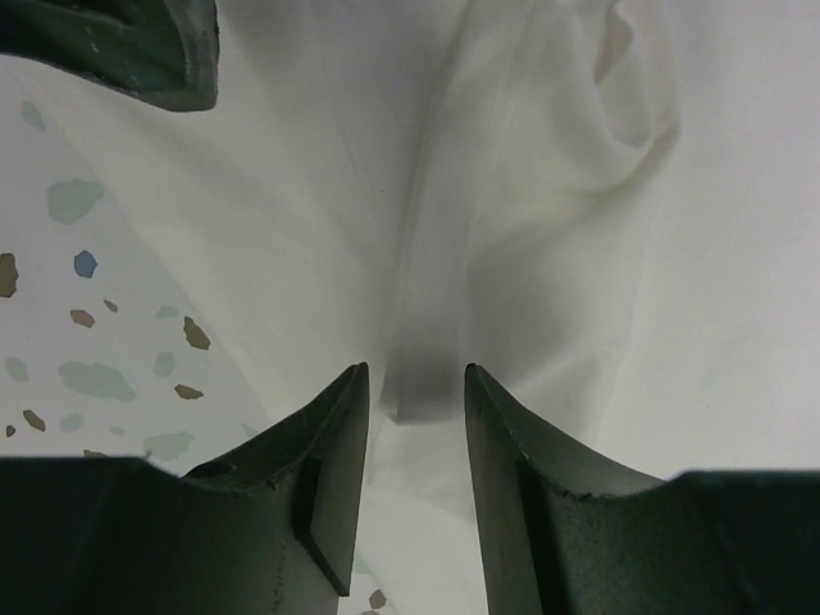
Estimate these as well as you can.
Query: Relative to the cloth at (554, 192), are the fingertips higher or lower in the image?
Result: The fingertips are lower in the image.
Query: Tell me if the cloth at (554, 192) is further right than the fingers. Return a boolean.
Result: True
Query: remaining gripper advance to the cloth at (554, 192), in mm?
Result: About 39 mm along the axis.
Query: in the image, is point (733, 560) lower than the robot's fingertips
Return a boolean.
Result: True.
